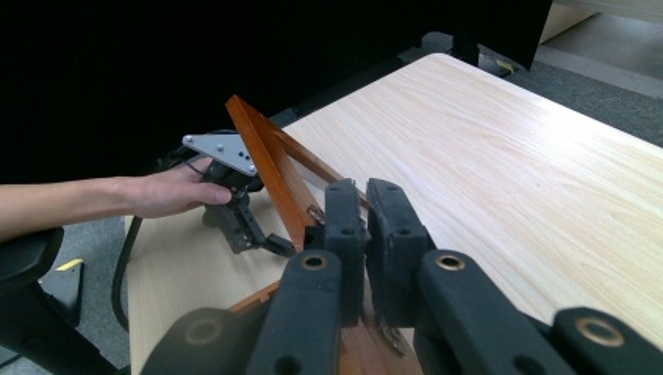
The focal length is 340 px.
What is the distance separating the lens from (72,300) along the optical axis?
1.264 m

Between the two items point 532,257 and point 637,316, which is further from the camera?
point 532,257

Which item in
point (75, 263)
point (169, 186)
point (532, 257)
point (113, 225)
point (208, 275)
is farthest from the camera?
point (113, 225)

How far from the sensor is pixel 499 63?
1725 millimetres

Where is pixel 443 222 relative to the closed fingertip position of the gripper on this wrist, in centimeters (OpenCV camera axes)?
(11.6, 3.0, 26.4)

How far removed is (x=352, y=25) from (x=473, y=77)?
0.659 metres

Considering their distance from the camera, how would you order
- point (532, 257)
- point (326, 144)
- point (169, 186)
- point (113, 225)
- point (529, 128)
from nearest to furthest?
1. point (532, 257)
2. point (169, 186)
3. point (529, 128)
4. point (326, 144)
5. point (113, 225)

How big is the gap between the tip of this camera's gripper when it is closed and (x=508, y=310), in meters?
0.061

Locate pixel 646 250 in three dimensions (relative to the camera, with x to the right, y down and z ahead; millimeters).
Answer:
(286, 56, 304)

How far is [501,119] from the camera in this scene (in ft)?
1.524

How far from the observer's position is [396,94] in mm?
564

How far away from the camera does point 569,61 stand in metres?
1.617

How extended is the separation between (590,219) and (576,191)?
0.124 ft

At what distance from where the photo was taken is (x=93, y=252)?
147.7cm

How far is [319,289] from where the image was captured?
0.063 metres

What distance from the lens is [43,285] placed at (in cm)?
136.4

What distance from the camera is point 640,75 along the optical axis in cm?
144.0

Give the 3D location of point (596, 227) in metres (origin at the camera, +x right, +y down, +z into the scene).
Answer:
(0.261, 0.038, 0.330)

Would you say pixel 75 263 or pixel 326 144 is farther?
pixel 75 263

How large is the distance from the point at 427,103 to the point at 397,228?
1.602 ft

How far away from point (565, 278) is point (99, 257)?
5.507ft

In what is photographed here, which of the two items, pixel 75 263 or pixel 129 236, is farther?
pixel 75 263

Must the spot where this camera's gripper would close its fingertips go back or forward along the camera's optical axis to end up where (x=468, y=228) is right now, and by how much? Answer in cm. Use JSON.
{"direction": "forward", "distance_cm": 25.0}

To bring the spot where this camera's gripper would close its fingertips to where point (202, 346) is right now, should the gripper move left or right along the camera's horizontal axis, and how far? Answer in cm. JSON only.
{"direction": "left", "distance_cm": 2.9}

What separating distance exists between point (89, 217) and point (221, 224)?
16.2cm

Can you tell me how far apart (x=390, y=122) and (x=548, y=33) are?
176.1 cm

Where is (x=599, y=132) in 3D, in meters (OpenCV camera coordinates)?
(0.327, -0.069, 0.408)
